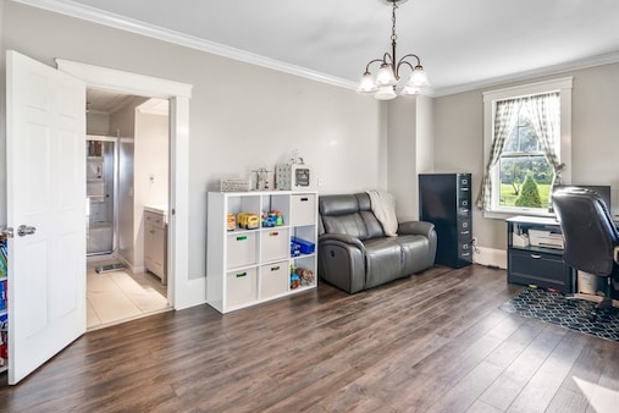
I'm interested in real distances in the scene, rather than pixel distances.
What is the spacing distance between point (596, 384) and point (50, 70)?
411 cm

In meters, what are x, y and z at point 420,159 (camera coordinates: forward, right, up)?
(5.09, 1.71, 0.71)

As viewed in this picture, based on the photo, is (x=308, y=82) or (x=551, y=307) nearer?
(x=551, y=307)

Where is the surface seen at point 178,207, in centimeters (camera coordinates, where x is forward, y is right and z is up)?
(343, -125, -1)

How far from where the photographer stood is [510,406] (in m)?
1.81

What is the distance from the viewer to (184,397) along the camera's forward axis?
204cm

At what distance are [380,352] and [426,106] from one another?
3.99 metres

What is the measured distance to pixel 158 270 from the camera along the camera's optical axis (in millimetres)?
4439

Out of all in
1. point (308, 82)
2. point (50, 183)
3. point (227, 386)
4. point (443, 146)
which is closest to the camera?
point (227, 386)

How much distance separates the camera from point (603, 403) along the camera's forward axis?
5.86ft

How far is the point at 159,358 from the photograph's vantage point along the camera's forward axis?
8.21ft

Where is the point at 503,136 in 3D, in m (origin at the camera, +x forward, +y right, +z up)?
(4.51, 2.69, 0.97)

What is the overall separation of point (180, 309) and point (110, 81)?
2142 mm

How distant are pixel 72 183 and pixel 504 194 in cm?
494

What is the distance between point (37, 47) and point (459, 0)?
3.23 metres

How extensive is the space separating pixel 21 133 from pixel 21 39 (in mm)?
951

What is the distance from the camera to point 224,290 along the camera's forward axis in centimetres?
331

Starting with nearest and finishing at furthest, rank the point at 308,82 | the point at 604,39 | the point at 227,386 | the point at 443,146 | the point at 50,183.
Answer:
1. the point at 227,386
2. the point at 50,183
3. the point at 604,39
4. the point at 308,82
5. the point at 443,146

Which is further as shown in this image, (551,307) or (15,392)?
(551,307)

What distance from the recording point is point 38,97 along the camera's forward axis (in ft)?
7.91

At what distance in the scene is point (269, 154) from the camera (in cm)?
406

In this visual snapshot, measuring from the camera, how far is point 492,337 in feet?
8.55

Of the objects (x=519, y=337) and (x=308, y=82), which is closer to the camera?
(x=519, y=337)
